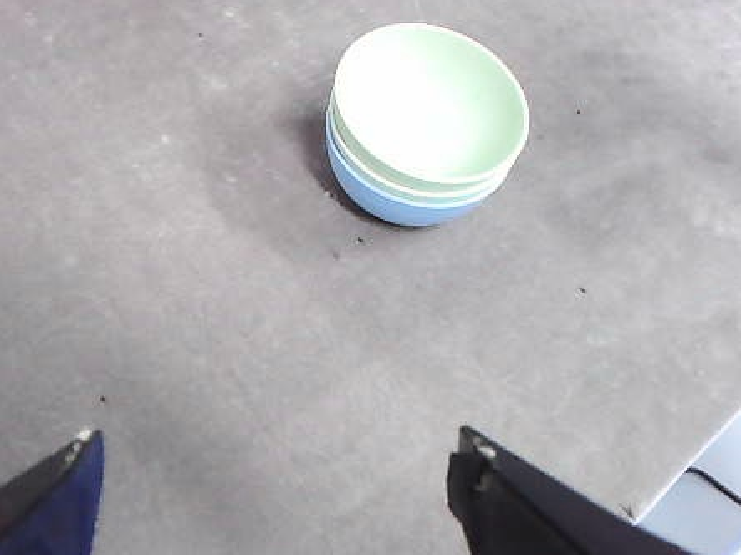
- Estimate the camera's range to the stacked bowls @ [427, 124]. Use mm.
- I'd say 600 mm.
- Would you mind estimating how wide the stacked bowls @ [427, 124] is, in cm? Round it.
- It's about 15 cm across.
